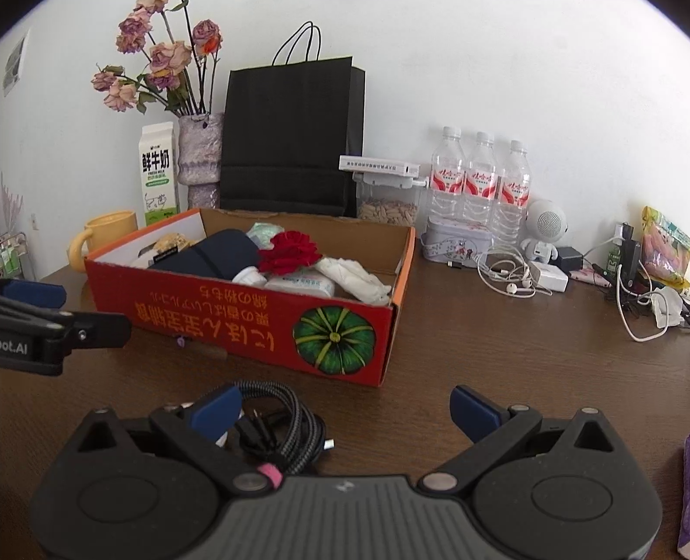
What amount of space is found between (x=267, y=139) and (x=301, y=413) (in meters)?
0.502

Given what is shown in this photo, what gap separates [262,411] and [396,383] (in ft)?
0.344

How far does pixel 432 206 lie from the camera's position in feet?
1.823

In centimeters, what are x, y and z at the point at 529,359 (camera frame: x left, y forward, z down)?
(-18.2, 27.4, 7.5)

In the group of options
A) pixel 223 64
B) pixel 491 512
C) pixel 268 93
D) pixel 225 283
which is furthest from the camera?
pixel 223 64

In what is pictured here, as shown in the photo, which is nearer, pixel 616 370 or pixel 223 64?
pixel 616 370

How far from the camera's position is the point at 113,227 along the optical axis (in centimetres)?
40.1

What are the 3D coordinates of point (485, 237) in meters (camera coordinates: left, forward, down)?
(-0.221, 0.477, -0.071)

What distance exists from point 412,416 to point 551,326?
9.72 inches

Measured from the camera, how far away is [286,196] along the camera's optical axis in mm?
560

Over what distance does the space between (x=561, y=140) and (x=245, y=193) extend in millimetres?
621

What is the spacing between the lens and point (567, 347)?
0.294 metres

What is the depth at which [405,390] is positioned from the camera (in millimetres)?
232

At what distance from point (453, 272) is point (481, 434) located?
39.4cm

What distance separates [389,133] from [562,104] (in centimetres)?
36.0

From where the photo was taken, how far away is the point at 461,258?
1.625ft

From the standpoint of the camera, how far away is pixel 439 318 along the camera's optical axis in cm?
34.0

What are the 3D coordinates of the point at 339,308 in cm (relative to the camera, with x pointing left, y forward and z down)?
(0.4, 20.9, 1.9)

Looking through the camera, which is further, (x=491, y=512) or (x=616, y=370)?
(x=616, y=370)

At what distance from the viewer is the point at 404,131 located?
1.867ft

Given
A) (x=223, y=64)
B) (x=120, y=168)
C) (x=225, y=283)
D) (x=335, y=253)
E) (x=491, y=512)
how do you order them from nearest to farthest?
(x=491, y=512), (x=225, y=283), (x=335, y=253), (x=223, y=64), (x=120, y=168)

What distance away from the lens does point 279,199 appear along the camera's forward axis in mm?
567
